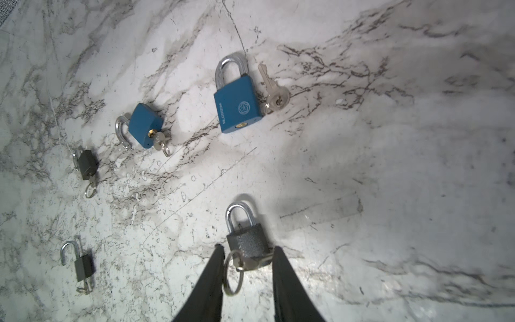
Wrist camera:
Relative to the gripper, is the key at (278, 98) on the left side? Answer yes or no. no
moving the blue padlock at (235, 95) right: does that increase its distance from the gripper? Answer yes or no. no
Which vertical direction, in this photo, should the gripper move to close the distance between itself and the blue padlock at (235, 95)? up
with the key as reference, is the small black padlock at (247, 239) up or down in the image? down
